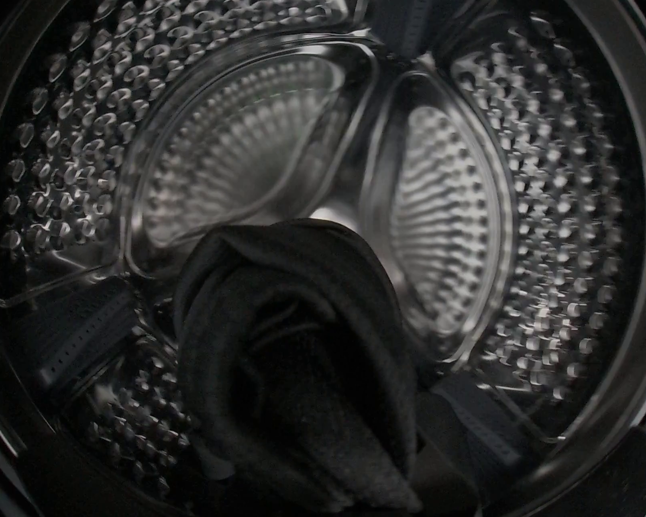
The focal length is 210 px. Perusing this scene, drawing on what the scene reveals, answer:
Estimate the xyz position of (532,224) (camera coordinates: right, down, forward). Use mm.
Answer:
(240, -43, 169)

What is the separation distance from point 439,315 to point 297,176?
234 mm

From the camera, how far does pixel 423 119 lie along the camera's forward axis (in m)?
0.191

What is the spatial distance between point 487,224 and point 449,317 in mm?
131

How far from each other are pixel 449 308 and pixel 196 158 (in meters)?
0.350

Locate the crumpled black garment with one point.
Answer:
(302,362)

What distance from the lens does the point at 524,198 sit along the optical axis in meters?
0.171

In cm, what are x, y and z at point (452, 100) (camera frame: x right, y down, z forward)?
(14.1, -18.3, 17.6)

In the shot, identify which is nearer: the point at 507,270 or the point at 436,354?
the point at 507,270

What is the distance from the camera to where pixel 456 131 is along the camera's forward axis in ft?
0.628

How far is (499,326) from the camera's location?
0.208 meters

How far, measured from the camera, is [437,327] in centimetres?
23.8

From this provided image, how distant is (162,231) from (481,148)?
15.26 inches

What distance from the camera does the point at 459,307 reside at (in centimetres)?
23.7

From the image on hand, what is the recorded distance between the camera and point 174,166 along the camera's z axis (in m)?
0.202

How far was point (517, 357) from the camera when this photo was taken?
17.0 cm
